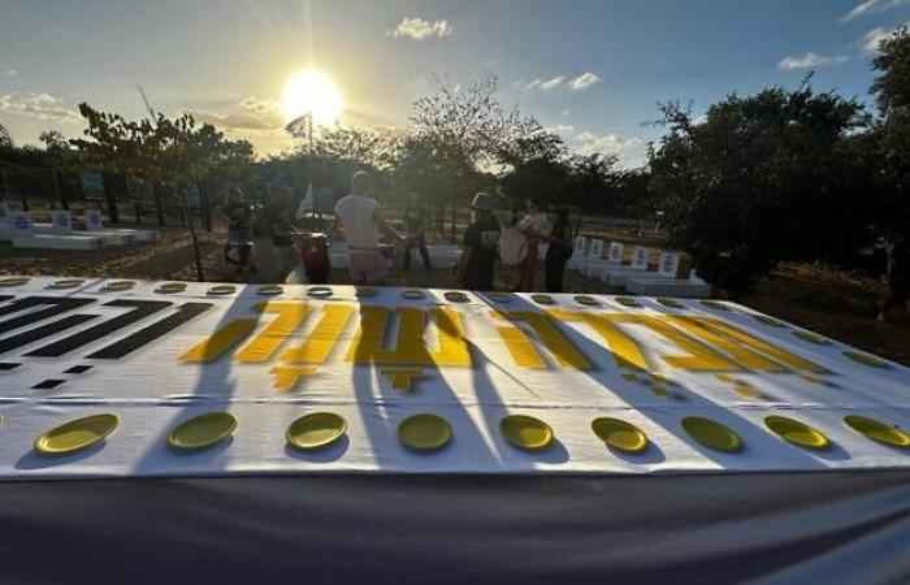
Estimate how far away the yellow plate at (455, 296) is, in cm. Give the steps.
Edge pixels: (443, 296), (468, 297)
Physical size ≈ 18.4 cm
Size in pixels = √((468 − 443)² + (297 − 296)²) = 25 px
Focal length ≈ 430 px
Depth = focal length × physical size / size in pixels = 430 × 18.4 / 25 = 316.5 cm
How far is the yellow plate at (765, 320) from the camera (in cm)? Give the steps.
Edge pixels: (748, 314), (787, 325)
Physical size ≈ 28.7 cm
Size in pixels = √((787 − 748)² + (325 − 314)²) = 41 px
Depth = focal length × physical size / size in pixels = 430 × 28.7 / 41 = 301.0 cm
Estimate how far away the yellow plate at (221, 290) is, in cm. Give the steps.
Edge pixels: (207, 290), (236, 289)
Physical size ≈ 20.0 cm
Size in pixels = √((236 − 207)² + (290 − 289)²) = 29 px
Depth = focal length × physical size / size in pixels = 430 × 20.0 / 29 = 296.6 cm
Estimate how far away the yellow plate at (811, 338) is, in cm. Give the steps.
Edge pixels: (792, 331), (830, 344)
Physical size ≈ 25.0 cm
Size in pixels = √((830 − 792)² + (344 − 331)²) = 40 px
Depth = focal length × physical size / size in pixels = 430 × 25.0 / 40 = 268.8 cm
